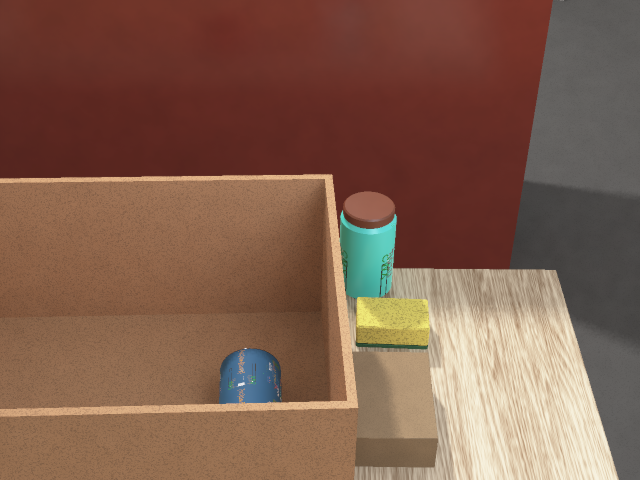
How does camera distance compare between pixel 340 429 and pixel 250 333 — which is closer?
pixel 340 429

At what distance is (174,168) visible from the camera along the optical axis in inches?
70.46

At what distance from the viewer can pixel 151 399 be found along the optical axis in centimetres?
130.9

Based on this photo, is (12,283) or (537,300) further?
(537,300)

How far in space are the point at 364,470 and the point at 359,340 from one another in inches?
8.22

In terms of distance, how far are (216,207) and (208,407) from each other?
38.7 cm

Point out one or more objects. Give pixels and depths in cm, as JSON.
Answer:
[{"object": "sponge", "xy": [392, 323], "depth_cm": 138.0}]

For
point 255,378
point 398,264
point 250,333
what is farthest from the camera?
point 398,264

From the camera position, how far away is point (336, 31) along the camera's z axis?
1.641 meters

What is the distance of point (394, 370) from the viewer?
1.291 m

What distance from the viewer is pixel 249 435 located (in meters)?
1.021

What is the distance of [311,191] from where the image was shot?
4.353 feet

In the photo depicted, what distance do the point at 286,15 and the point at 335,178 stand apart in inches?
12.18

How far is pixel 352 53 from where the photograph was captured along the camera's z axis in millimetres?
1664

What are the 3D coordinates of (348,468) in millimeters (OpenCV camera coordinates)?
(28, 227, 1057)

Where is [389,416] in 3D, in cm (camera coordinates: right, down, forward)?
(8.0, 20.4, 123.0)

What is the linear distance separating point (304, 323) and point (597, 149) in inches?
71.59

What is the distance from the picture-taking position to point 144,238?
135.7 centimetres
